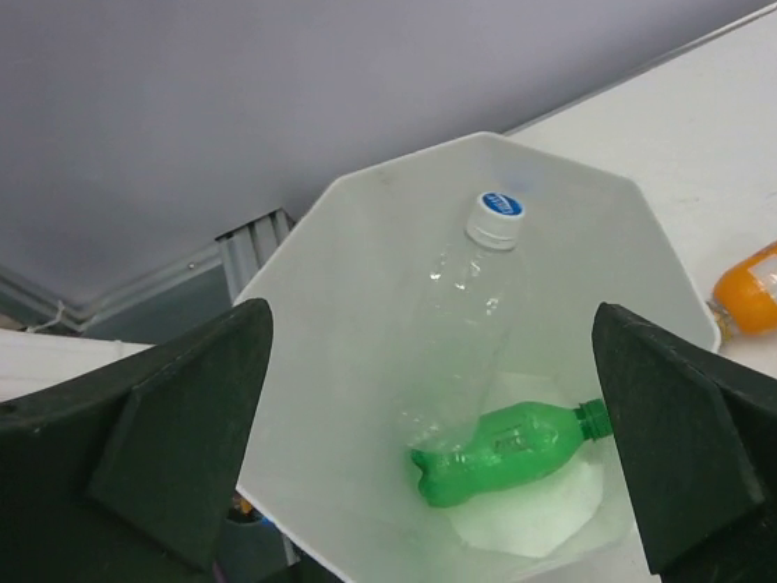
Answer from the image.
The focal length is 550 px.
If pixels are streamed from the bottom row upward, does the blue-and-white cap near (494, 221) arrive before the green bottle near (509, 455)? no
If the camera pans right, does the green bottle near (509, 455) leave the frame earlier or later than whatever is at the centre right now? later
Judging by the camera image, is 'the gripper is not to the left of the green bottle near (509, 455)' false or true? false
